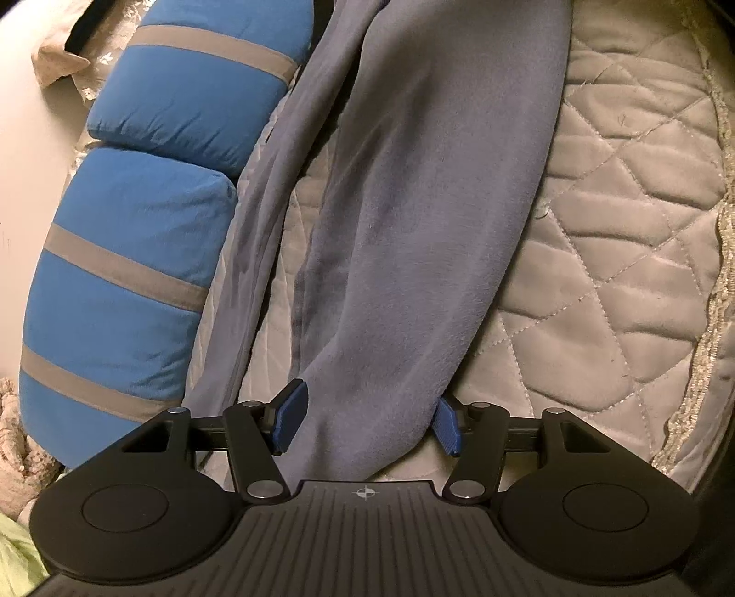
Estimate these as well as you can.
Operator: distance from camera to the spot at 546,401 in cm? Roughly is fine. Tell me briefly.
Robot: Approximately 12 centimeters.
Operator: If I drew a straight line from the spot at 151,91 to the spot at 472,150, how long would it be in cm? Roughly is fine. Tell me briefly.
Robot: About 53 centimeters apart.
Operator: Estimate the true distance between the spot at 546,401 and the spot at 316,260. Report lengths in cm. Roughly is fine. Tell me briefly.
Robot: That's roughly 17 centimeters.
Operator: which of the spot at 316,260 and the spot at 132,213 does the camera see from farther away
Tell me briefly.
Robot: The spot at 132,213 lies farther out.
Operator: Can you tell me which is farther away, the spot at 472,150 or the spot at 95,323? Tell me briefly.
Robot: the spot at 95,323
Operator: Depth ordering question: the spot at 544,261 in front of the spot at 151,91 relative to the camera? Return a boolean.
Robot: True
